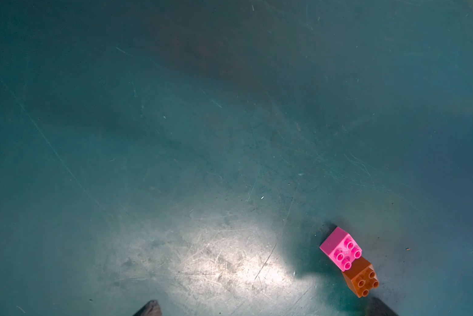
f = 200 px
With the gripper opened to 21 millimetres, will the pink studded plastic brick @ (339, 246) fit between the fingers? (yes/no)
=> no
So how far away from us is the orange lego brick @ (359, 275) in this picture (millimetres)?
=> 235
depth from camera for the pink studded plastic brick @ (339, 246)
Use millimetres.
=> 217
